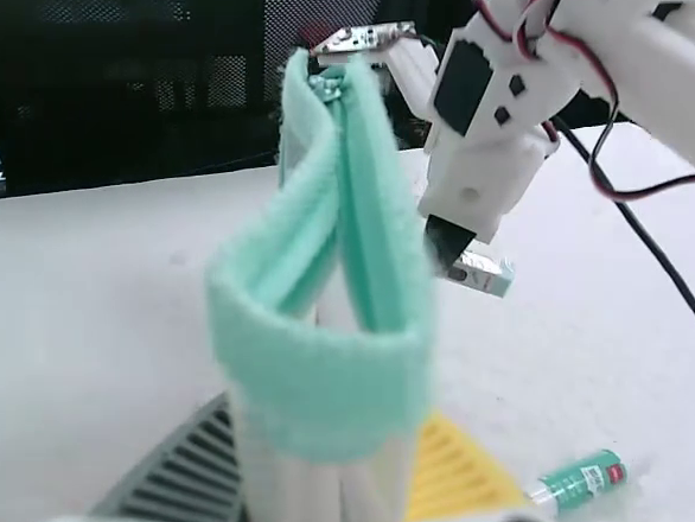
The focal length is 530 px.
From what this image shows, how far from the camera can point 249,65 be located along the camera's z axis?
575mm

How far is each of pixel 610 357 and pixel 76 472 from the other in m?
0.330

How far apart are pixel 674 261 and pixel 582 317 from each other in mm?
135

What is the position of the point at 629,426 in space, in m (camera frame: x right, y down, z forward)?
(0.167, 0.098, 0.321)

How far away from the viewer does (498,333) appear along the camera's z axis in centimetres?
37.4

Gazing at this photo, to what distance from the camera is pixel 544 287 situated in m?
0.419

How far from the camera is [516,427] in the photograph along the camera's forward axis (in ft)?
1.027

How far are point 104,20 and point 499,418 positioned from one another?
465 millimetres

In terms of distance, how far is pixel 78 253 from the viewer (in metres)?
0.403

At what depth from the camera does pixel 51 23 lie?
47.0 centimetres

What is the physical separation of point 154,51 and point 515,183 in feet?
1.409

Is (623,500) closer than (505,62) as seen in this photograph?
No

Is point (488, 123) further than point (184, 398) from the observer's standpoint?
No

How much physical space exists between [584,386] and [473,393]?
0.074 meters

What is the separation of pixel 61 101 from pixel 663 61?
0.560m

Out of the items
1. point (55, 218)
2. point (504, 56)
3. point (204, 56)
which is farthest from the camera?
point (204, 56)

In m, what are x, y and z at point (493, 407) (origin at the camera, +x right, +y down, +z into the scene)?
(0.088, 0.088, 0.323)

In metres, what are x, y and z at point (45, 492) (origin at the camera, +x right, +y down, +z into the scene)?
(-0.146, 0.112, 0.261)

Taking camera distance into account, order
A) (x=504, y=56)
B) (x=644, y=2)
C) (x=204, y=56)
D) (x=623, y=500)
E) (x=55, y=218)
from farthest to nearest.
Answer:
(x=204, y=56) > (x=55, y=218) > (x=623, y=500) > (x=504, y=56) > (x=644, y=2)

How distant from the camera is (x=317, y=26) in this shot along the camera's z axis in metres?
0.561

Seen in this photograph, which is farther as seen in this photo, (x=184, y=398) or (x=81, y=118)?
(x=81, y=118)

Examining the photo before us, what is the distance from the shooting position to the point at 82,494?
26.2 cm

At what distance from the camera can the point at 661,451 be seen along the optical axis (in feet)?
1.012
